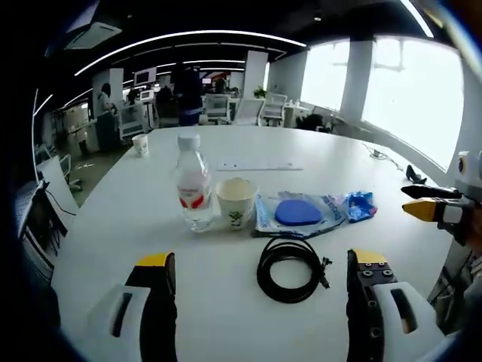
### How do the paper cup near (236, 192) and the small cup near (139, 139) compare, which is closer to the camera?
The paper cup

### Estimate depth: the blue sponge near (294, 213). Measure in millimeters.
336 millimeters

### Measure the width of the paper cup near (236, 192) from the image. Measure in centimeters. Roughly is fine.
6 centimeters

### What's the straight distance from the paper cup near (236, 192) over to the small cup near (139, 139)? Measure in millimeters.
497 millimeters

